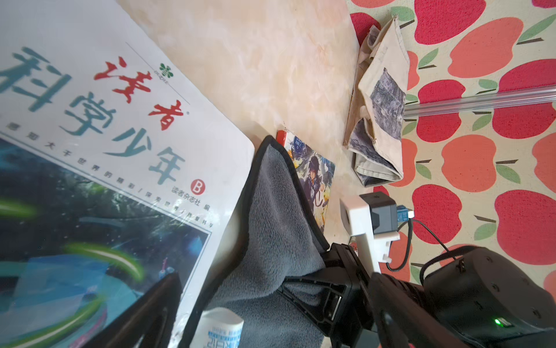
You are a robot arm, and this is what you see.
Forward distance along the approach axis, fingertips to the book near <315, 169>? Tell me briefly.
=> Around 0.214 m to go.
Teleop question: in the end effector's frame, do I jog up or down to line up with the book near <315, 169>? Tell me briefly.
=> You'd move down.
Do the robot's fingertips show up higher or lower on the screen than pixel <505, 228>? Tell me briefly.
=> In the image, the robot's fingertips appear lower than pixel <505, 228>.
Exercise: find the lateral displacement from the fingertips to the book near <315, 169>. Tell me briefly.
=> That's 0.066 m to the right.
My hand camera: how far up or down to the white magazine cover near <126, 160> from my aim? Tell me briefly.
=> You need 0.042 m up.
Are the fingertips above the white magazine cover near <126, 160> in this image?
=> No.
